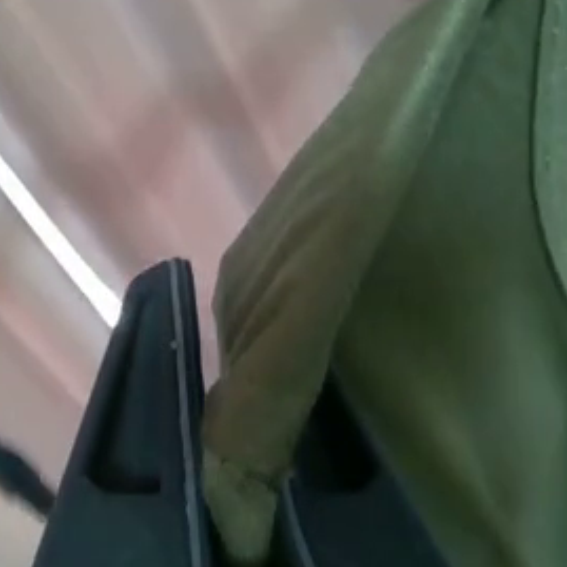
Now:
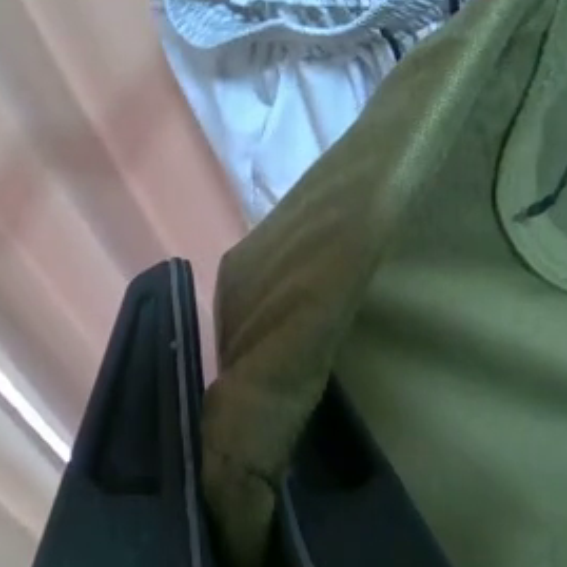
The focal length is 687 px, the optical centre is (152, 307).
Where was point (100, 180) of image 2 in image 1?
[237, 132]
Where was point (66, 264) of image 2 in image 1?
[199, 218]
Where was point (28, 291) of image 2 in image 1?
[161, 245]
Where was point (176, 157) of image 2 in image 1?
[315, 108]
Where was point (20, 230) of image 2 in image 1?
[156, 184]
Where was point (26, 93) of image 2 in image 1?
[170, 45]
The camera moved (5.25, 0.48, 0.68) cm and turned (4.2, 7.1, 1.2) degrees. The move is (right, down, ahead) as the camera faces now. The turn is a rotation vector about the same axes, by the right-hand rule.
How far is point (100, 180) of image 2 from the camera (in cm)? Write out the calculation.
In image 1: (237, 132)
Lens distortion: small
Without the rotation = (237, 132) rotated by (-4.2, -7.1, -1.2) degrees = (148, 185)
Disparity in x = 148 − 100 = 48 px
Pixels from centre = 148 − 152 = -4 px
Depth = (focal length × move right − pixels from centre × move ahead) ÷ disparity = (687 × 5.25 − (-4) × 0.68) ÷ 48 = (3606.75 − (-2.72)) ÷ 48 = 3609.47 ÷ 48 = 75.2 cm
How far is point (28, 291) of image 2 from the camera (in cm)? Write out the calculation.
In image 1: (161, 245)
Lens distortion: small
Without the rotation = (161, 245) rotated by (-4.2, -7.1, -1.2) degrees = (75, 296)
Disparity in x = 75 − 28 = 47 px
Pixels from centre = 75 − 152 = -77 px
Depth = (focal length × move right − pixels from centre × move ahead) ÷ disparity = (687 × 5.25 − (-77) × 0.68) ÷ 47 = (3606.75 − (-52.36)) ÷ 47 = 3659.11 ÷ 47 = 77.9 cm
